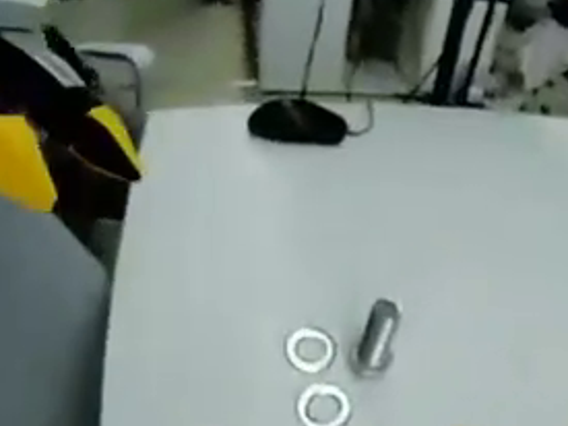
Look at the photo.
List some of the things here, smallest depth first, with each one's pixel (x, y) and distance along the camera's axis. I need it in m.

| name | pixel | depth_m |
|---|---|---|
| metal bolt | [370, 356] | 0.278 |
| black computer mouse | [279, 120] | 0.471 |

